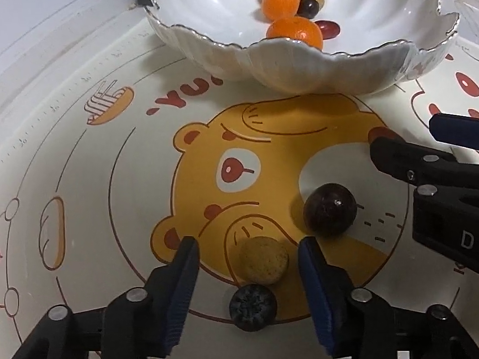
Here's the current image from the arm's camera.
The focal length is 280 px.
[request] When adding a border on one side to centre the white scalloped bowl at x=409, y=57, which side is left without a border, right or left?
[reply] left
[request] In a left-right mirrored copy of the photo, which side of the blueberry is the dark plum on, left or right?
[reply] left
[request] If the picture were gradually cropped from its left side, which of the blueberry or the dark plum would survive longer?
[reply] the dark plum
